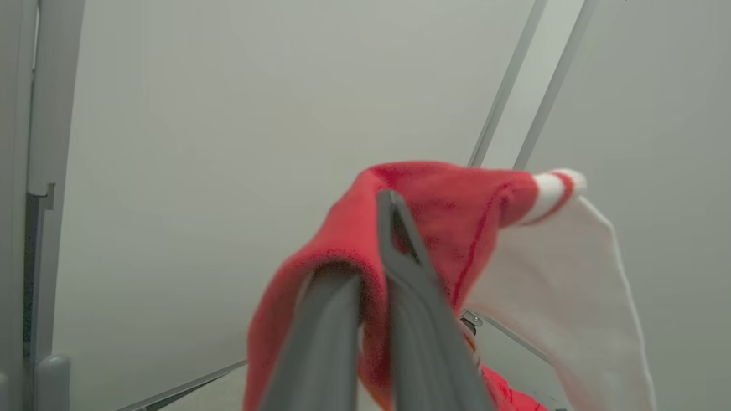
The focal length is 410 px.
Which is farther out, the surface at (6, 1) or the surface at (679, 121)?
A) the surface at (679, 121)
B) the surface at (6, 1)

A) the surface at (679, 121)

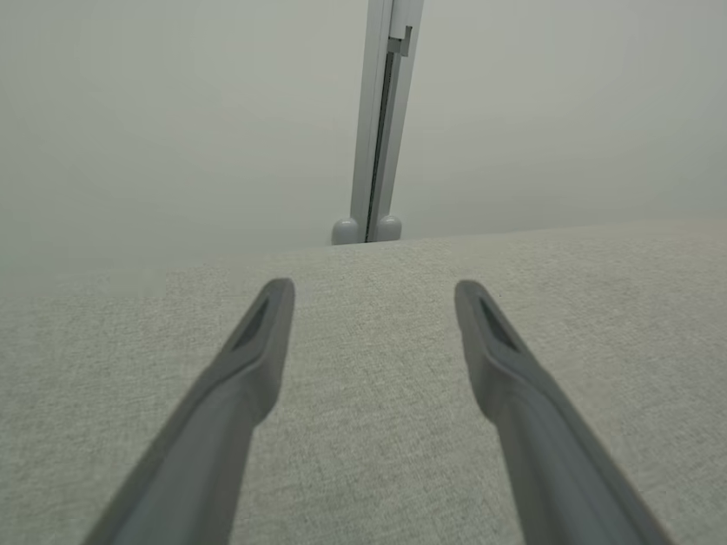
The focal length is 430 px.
Which is farther out, the surface at (268, 443) or the surface at (151, 529)?
A) the surface at (151, 529)
B) the surface at (268, 443)

B) the surface at (268, 443)

